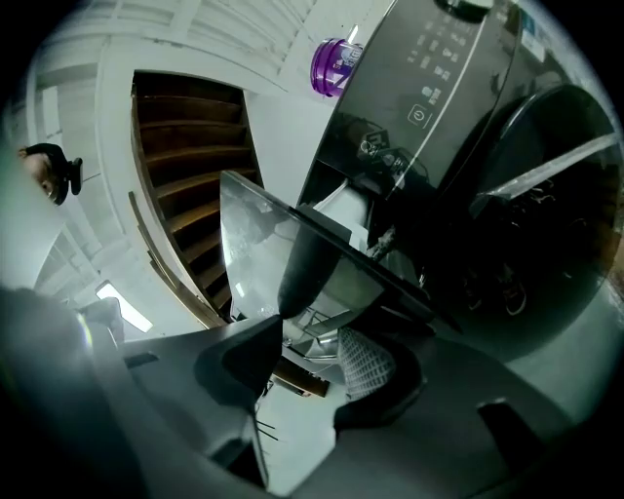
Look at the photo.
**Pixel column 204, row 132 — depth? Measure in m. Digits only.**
1.00

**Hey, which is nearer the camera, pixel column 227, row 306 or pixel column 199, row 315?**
pixel column 199, row 315

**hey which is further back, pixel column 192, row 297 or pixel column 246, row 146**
pixel column 246, row 146

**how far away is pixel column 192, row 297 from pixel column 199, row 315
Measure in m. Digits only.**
0.21

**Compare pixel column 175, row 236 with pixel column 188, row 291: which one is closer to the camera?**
pixel column 175, row 236

